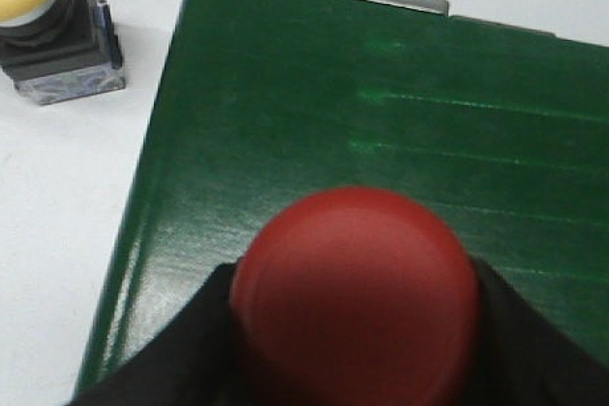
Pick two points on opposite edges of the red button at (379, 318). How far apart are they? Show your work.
Actual size: about 3.9 cm
Edge pixels: (239, 343), (477, 302)
Apparent size = sqrt((477 - 239)^2 + (343 - 302)^2) = 242 px
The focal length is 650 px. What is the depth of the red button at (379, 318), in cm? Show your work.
Distance = focal length * actual size / apparent size = 650 * 3.9 / 242 = 10.5 cm
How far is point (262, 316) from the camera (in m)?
0.10
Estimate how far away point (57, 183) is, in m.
0.24
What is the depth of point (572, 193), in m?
0.18
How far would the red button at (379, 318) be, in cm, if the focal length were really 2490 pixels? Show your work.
Distance = focal length * actual size / apparent size = 2490 * 3.9 / 242 = 40.1 cm
